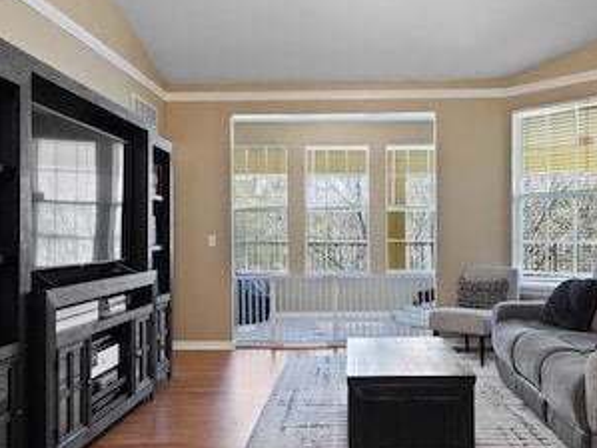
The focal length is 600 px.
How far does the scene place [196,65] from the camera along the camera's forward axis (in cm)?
622

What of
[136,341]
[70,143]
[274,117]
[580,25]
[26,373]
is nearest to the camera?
[26,373]

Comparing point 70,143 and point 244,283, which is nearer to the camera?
point 70,143

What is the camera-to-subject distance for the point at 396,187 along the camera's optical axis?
8112 mm

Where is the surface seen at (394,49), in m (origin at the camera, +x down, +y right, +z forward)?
(-1.68, 0.94, 5.81)

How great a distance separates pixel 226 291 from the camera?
6.47 metres

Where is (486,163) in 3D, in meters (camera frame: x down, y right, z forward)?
(-0.64, 2.01, 6.28)

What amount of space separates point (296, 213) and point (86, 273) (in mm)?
4242

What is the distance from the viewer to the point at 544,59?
5870 mm

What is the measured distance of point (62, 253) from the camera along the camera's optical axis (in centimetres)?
350

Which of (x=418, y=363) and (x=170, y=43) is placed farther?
(x=170, y=43)

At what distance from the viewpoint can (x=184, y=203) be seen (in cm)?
658

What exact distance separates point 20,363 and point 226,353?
3468 mm

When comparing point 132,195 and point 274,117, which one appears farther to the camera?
point 274,117

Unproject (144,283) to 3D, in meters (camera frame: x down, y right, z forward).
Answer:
(0.43, -1.08, 4.39)

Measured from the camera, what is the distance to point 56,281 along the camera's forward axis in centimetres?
371

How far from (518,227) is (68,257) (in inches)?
175

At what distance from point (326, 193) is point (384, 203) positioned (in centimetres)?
79

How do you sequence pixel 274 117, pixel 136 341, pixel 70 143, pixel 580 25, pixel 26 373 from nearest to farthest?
pixel 26 373 → pixel 70 143 → pixel 136 341 → pixel 580 25 → pixel 274 117

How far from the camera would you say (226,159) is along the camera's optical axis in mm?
6528

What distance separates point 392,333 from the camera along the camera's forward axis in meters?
7.22

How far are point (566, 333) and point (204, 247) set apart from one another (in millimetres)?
3749

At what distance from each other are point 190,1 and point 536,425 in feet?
13.9
